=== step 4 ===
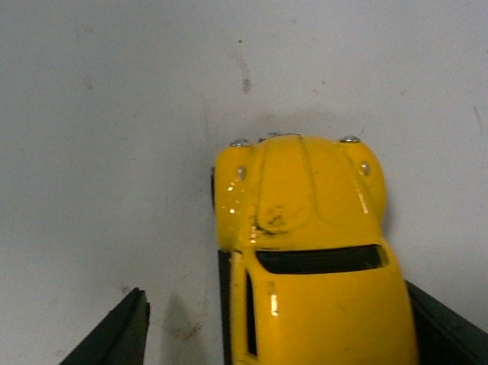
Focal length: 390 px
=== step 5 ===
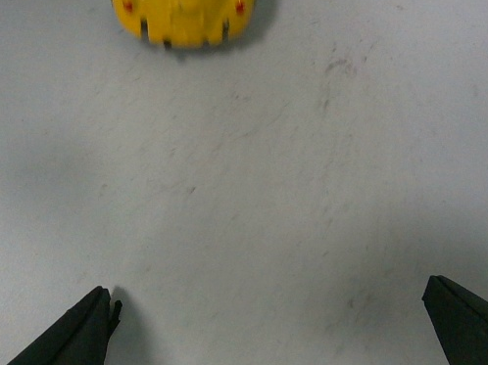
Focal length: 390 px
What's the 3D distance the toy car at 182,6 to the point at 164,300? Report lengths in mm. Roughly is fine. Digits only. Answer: 82
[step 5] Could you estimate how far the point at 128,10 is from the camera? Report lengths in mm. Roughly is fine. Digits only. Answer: 113
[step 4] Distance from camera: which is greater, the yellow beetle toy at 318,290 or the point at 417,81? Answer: point at 417,81
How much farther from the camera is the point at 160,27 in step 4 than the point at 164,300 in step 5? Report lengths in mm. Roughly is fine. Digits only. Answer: 37
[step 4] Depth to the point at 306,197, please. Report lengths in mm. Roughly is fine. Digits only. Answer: 98
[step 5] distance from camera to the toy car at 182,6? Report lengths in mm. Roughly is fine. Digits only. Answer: 112
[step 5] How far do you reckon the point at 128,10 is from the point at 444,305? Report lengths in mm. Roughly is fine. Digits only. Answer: 115
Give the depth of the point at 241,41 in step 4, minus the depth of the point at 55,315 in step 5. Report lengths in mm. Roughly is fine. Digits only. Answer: 47
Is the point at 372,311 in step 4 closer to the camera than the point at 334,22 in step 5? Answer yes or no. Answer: Yes.
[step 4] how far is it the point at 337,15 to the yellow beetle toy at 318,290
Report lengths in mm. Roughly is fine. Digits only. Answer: 110
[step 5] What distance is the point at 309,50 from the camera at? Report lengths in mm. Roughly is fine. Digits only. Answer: 136
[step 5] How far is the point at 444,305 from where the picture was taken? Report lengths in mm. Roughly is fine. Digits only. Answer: 95
